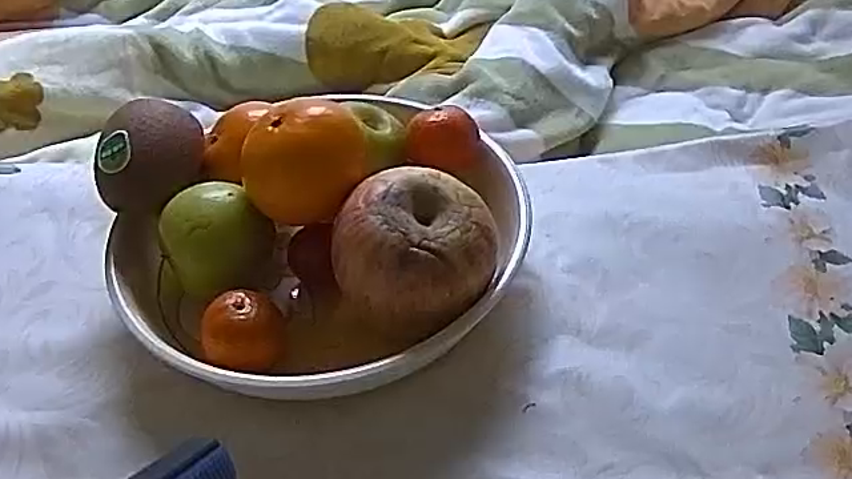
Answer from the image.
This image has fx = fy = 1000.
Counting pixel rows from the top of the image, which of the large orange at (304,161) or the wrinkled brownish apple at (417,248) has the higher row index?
the wrinkled brownish apple

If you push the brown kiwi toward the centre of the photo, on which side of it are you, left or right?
left

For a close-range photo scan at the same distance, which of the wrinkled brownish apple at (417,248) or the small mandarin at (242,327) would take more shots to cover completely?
the wrinkled brownish apple

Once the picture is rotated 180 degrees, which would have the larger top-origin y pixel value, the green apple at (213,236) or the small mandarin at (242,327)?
the green apple

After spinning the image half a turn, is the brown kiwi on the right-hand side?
yes

